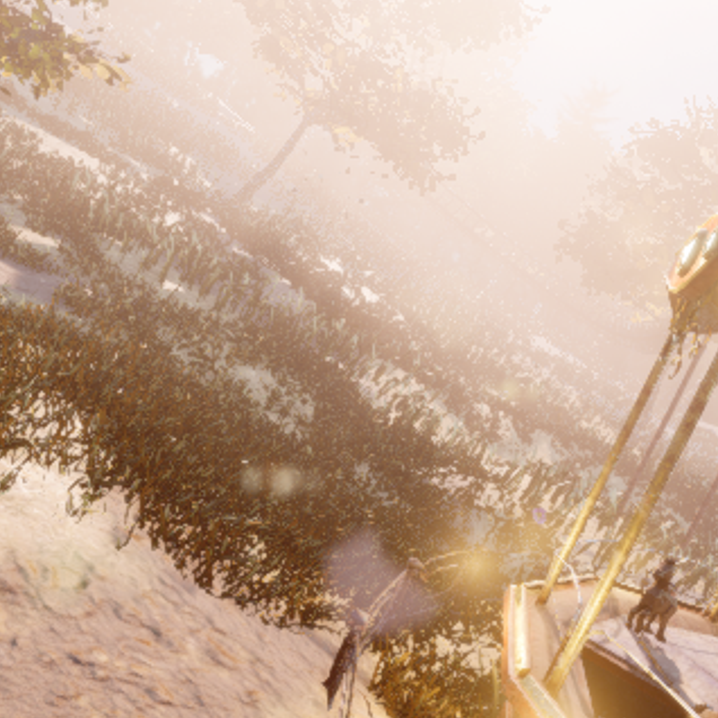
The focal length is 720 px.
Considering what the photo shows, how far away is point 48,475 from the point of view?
618 centimetres

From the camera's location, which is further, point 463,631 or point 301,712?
point 463,631

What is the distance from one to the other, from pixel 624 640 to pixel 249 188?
3017 centimetres

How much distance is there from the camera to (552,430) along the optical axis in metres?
28.8

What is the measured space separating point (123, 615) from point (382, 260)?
138 feet

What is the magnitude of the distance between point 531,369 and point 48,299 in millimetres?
33207

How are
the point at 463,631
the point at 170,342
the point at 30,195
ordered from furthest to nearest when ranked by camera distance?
1. the point at 30,195
2. the point at 170,342
3. the point at 463,631

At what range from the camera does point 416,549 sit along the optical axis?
36.0 ft

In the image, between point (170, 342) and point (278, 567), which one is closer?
point (278, 567)

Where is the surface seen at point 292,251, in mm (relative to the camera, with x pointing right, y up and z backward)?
(-3021, 4926, -35323)

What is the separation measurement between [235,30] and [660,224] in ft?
126

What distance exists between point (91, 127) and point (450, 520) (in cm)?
2702

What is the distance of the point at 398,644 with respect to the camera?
8290mm

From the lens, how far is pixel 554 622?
6.61 metres

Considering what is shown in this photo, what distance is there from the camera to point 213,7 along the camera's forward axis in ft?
205

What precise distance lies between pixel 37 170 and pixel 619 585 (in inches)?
739

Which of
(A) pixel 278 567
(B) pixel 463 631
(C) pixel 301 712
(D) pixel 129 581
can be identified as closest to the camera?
(C) pixel 301 712

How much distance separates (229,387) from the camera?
1242 cm

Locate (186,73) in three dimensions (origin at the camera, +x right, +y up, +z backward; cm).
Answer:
(-1629, 2711, -7432)

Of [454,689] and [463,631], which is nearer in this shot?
[454,689]

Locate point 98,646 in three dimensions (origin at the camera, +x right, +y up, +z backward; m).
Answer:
(-1.62, -1.82, -4.52)

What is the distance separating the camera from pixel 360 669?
720 cm

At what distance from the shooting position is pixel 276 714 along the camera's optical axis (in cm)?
491
